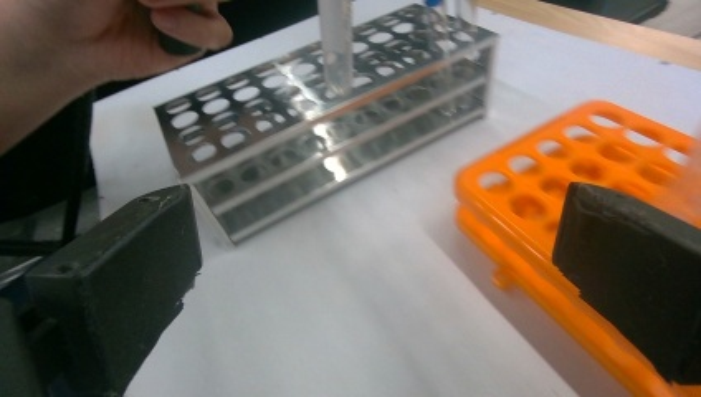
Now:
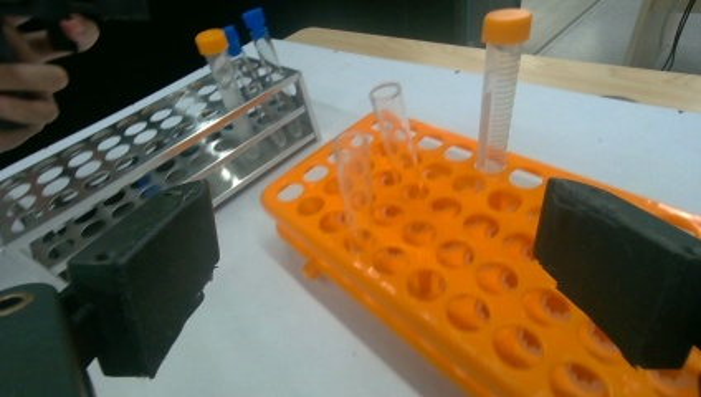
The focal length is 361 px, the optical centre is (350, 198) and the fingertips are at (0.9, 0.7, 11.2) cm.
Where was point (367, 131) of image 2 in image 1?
[587, 124]
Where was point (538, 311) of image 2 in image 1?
out of view
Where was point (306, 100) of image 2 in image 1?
[490, 69]
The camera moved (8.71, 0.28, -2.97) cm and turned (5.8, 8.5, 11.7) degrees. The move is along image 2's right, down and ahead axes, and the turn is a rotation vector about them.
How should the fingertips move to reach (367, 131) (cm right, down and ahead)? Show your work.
Same point in image 1: (587, 124)
Lens distortion: small
With the camera's turn undone = (587, 124) rotated by (-5.8, -8.5, -11.7) degrees = (499, 129)
Disparity in x = 499 − 367 = 132 px
Pixels from centre = 499 − 350 = 149 px
Depth = (focal length × move right − pixels from centre × move ahead) / disparity = (361 × 8.71 − 149 × (-2.97)) / 132 = (3144.31 − (-442.53)) / 132 = 3586.84 / 132 = 27.2 cm
Right of the camera = (x − centre x) × depth / focal length = (367 − 350) × 27.2 / 361 = 1.3 cm
Down from the camera = (y − centre y) × depth / focal length = (131 − 198) × 27.2 / 361 = -5.0 cm
Offset = (right, down, depth) − fingertips = (1.3, -5.0, 27.2) − (0.9, 0.7, 11.2) = (0.4, -5.7, 16.0) cm
If I closed now, would that point be between the fingertips? no
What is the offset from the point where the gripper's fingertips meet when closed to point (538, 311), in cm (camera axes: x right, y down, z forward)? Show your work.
Same point in image 1: out of view, so can't triangulate
Estimated depth ≈ 14.9 cm
Right of the camera = (x − centre x) × depth / focal length = (538 − 350) × 14.9 / 361 = 7.8 cm
Down from the camera = (y − centre y) × depth / focal length = (311 − 198) × 14.9 / 361 = 4.7 cm
Offset = (right, down, depth) − fingertips = (7.8, 4.7, 14.9) − (0.9, 0.7, 11.2) = (6.9, 4.0, 3.7) cm
If I closed now, would that point be between the fingertips? no
